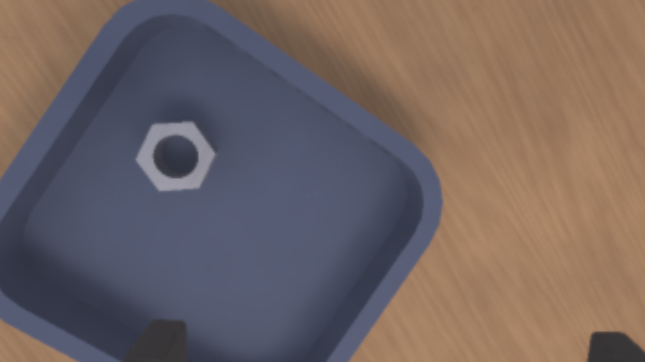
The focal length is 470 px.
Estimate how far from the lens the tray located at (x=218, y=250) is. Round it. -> 8 in
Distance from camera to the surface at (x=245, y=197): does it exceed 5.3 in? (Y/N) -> Y
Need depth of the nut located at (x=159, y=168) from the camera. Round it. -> 7 in
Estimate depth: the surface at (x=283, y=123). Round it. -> 8 in
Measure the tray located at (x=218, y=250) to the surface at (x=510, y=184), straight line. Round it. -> 5 in
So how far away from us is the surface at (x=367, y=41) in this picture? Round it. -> 8 in
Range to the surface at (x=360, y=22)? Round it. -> 8 in
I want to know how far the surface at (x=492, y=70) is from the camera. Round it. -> 8 in
